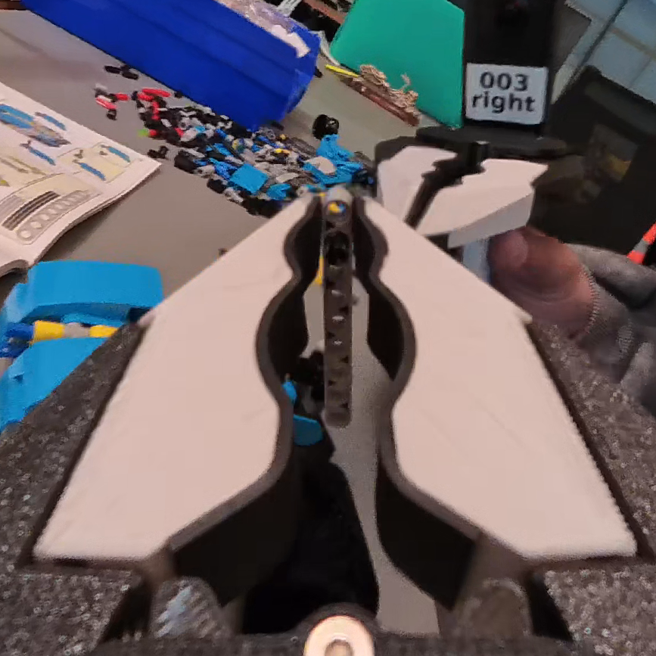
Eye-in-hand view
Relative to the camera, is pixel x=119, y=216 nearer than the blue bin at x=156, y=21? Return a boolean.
True
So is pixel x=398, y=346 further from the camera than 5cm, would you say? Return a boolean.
True
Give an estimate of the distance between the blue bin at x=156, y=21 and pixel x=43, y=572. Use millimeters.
624
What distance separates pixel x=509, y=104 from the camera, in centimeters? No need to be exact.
29
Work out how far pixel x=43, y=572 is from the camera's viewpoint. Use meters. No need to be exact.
0.07
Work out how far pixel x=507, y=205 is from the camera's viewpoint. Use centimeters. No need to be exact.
20
